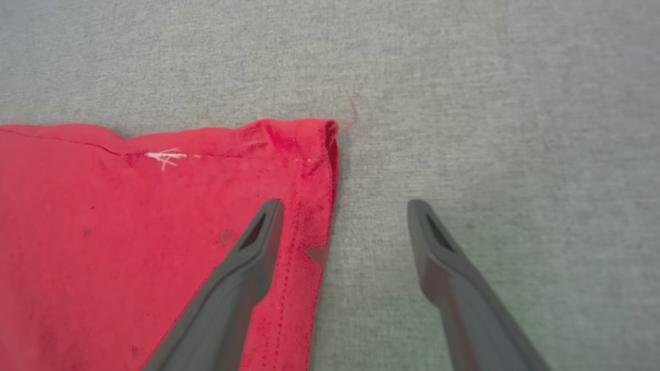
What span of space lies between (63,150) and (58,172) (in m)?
0.012

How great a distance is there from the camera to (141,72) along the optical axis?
0.176 m

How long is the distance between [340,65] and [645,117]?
12.4 centimetres

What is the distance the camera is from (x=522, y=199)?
0.367 ft

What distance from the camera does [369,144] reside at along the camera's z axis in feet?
0.429

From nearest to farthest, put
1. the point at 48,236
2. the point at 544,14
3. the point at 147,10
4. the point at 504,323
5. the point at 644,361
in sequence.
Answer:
the point at 504,323 < the point at 644,361 < the point at 544,14 < the point at 48,236 < the point at 147,10

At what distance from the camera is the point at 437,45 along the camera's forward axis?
0.137 metres

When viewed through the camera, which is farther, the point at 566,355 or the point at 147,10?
the point at 147,10

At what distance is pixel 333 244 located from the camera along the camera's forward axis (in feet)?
0.404

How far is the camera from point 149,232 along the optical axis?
14.3cm

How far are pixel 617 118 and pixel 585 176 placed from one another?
2.8 cm

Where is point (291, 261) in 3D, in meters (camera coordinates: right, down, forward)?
(-0.015, 0.030, 0.122)

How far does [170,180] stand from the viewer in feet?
0.482

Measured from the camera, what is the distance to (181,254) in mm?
137

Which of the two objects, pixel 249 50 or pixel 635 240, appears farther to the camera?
pixel 249 50

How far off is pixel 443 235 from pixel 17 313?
0.201m

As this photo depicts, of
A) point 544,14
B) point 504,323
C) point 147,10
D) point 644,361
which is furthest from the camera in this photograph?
point 147,10

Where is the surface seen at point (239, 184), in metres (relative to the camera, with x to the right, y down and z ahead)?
(-0.039, 0.000, 0.138)

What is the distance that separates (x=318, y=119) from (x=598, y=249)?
0.115 meters

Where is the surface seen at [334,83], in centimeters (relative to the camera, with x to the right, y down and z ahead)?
(0.2, -4.7, 14.3)

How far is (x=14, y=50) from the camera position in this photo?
8.63 inches

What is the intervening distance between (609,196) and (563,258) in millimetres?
28
